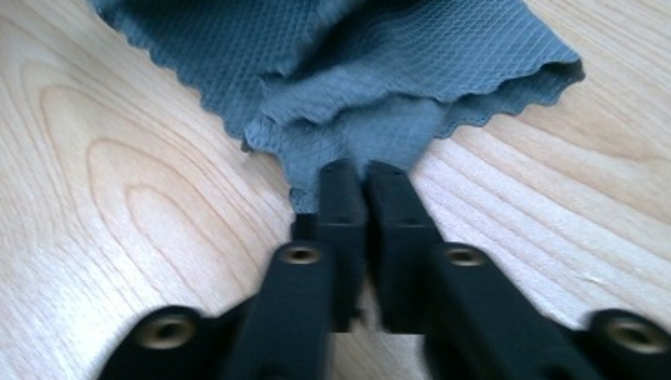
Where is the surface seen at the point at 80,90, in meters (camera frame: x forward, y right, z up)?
(0.128, -0.085, 0.033)

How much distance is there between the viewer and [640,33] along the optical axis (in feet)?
0.503

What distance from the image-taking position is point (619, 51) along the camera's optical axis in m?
0.148

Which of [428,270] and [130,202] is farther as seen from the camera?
[130,202]

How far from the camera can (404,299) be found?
2.99 inches

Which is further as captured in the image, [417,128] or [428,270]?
[417,128]

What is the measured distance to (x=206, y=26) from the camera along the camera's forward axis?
11.6 cm

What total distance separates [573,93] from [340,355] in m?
0.117

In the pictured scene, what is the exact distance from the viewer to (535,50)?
4.56 inches

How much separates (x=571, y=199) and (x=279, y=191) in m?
0.088

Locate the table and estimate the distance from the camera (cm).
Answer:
(79, 190), 11.3 cm

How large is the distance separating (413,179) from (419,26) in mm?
50

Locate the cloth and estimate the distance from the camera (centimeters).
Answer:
(351, 46), 12.0 centimeters

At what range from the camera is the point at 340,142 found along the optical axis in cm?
10.4

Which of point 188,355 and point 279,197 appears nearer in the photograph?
point 188,355

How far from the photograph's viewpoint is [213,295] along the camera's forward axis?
103mm

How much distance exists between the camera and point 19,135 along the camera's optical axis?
12.0cm

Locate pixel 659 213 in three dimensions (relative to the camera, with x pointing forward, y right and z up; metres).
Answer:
(0.120, 0.097, -0.007)

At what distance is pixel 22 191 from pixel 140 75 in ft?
0.167
